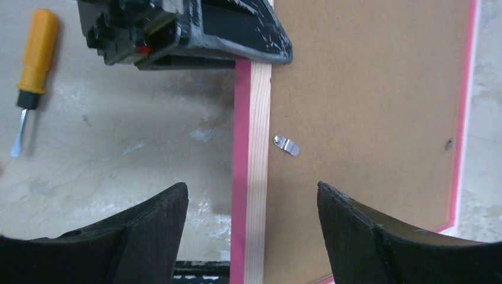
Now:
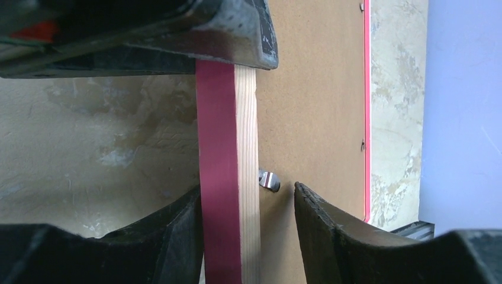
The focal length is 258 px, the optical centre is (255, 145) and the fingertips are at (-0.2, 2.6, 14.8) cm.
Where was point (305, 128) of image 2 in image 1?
[337, 112]
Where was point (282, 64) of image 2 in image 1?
[311, 60]
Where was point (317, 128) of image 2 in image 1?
[356, 114]
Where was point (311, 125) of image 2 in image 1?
[348, 110]
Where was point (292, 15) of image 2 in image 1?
[328, 18]
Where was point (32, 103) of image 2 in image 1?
[154, 92]
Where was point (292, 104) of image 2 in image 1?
[322, 91]
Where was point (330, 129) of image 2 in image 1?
[378, 118]
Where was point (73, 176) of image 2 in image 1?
[172, 143]
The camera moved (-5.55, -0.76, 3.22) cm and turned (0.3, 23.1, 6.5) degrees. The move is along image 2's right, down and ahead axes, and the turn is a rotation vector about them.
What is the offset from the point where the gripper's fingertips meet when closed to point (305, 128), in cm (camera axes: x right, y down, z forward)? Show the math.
Match in image 1: (337, 112)
Lens distortion: small
With the camera's turn undone = (337, 112) rotated by (-0.3, -23.1, -6.5) degrees = (227, 112)
Parallax in x = 227 − 305 = -78 px
Pixels from centre = 227 − 255 = -28 px
Depth = (focal length × move right − pixels from centre × move ahead) ÷ parallax = (258 × (-5.55) − (-28) × 3.22) ÷ (-78) = (-1431.9 − (-90.16)) ÷ (-78) = -1341.74 ÷ (-78) = 17.2 cm
Right of the camera = (x − centre x) × depth ÷ focal length = (305 − 255) × 17.2 ÷ 258 = 3.3 cm
Down from the camera = (y − centre y) × depth ÷ focal length = (128 − 145) × 17.2 ÷ 258 = -1.1 cm
Offset = (right, down, depth) − fingertips = (3.3, -1.1, 17.2) − (-0.2, 2.6, 14.8) = (3.5, -3.7, 2.4) cm
Would closing now pinch that exact spot? no
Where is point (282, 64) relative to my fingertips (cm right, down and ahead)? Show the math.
Match in image 1: (311, 60)
Lens distortion: small
With the camera's turn undone = (311, 60) rotated by (-0.3, -23.1, -6.5) degrees = (196, 61)
Parallax in x = 196 − 282 = -86 px
Pixels from centre = 196 − 255 = -59 px
Depth = (focal length × move right − pixels from centre × move ahead) ÷ parallax = (258 × (-5.55) − (-59) × 3.22) ÷ (-86) = (-1431.9 − (-189.98)) ÷ (-86) = -1241.92 ÷ (-86) = 14.4 cm
Right of the camera = (x − centre x) × depth ÷ focal length = (282 − 255) × 14.4 ÷ 258 = 1.5 cm
Down from the camera = (y − centre y) × depth ÷ focal length = (64 − 145) × 14.4 ÷ 258 = -4.5 cm
Offset = (right, down, depth) − fingertips = (1.5, -4.5, 14.4) − (-0.2, 2.6, 14.8) = (1.7, -7.1, -0.4) cm
Would closing now pinch that exact spot? no
